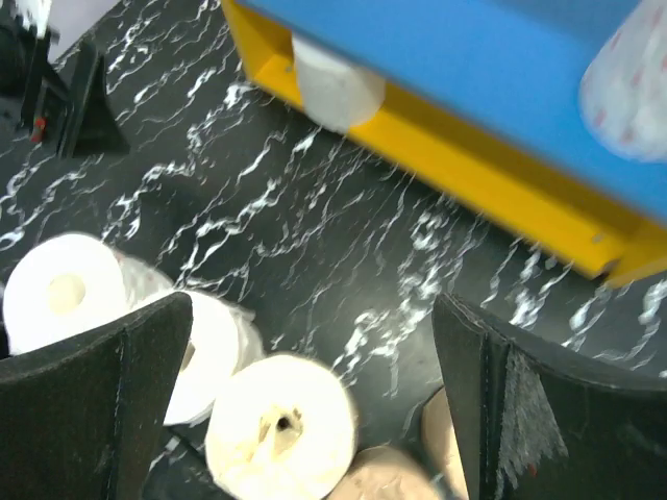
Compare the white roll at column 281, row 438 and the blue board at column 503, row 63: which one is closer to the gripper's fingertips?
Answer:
the white roll
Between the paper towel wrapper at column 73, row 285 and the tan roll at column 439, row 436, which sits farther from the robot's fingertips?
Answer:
the paper towel wrapper
